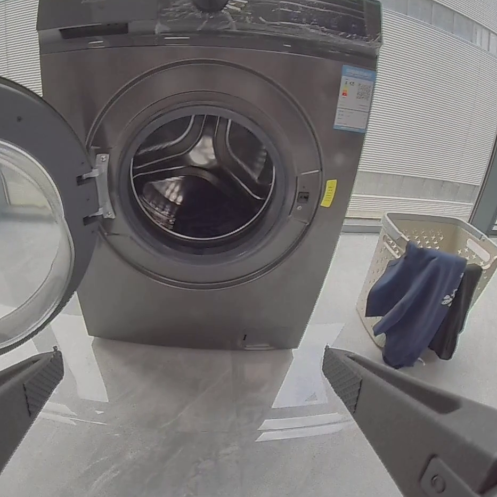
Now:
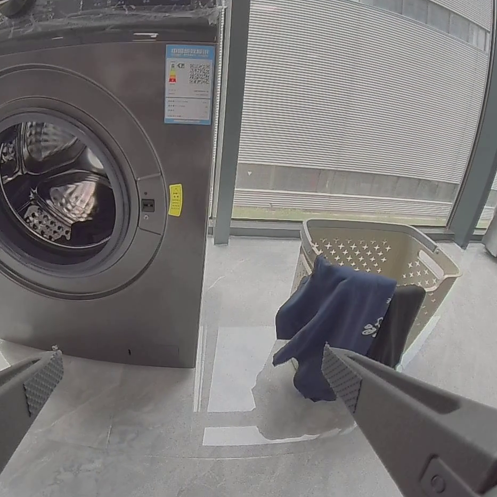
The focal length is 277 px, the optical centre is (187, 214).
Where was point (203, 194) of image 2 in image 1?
[349, 188]
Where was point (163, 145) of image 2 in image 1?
[327, 145]
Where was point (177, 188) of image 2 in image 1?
[332, 183]
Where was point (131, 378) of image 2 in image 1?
[241, 363]
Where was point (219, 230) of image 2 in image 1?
hidden
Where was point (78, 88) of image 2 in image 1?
[262, 89]
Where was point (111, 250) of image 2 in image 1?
[258, 238]
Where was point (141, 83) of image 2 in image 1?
[320, 93]
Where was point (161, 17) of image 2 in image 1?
[344, 42]
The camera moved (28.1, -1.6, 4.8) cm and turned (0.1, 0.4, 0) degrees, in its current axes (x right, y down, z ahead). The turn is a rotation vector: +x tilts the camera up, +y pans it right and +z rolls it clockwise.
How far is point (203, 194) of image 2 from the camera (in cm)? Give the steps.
In image 1: (349, 188)
Lens distortion: too large to triangulate
Depth by eye ≈ 43.5 cm
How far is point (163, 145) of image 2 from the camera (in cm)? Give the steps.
In image 1: (327, 145)
Lens distortion: too large to triangulate
Depth by eye ≈ 40.3 cm
